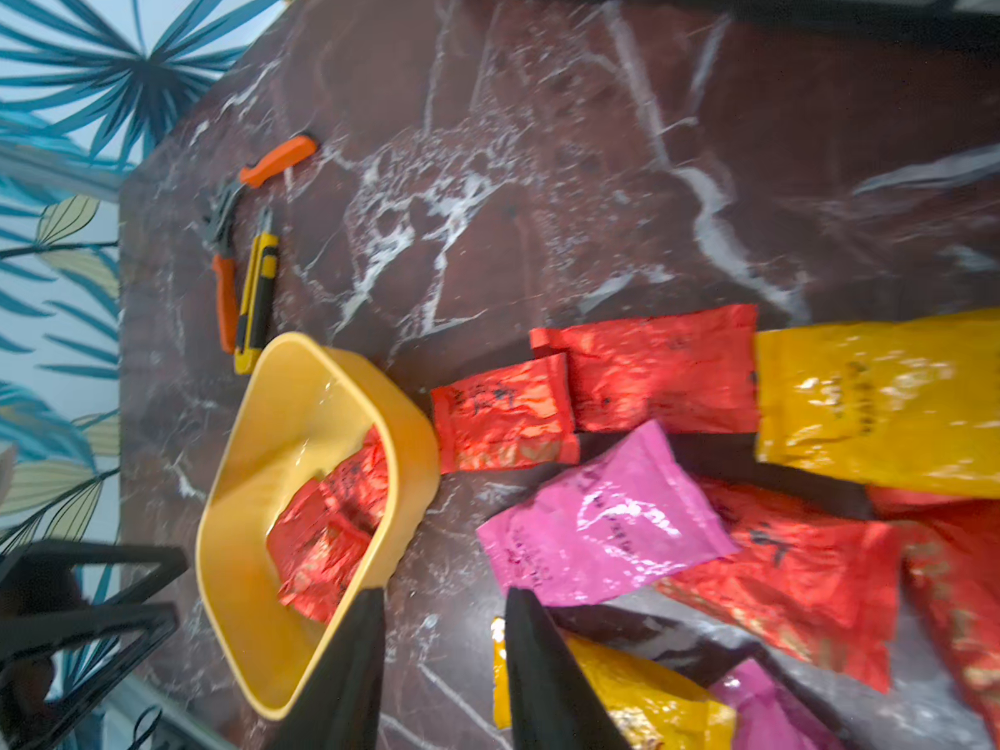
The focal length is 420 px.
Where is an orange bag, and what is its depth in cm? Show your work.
Position in the image: (809, 584)
Opposite edges: (770, 644), (822, 513)
Span in the image = √((822 - 770)² + (644 - 513)²) = 141 px
Physical span ≈ 5.2 cm
Depth = focal length · physical span / span in the image = 420 · 5.2 / 141 = 15.5 cm
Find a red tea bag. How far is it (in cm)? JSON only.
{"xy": [504, 412], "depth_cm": 24.7}
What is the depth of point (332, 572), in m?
0.30
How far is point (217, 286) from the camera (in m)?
0.50
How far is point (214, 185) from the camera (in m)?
0.51
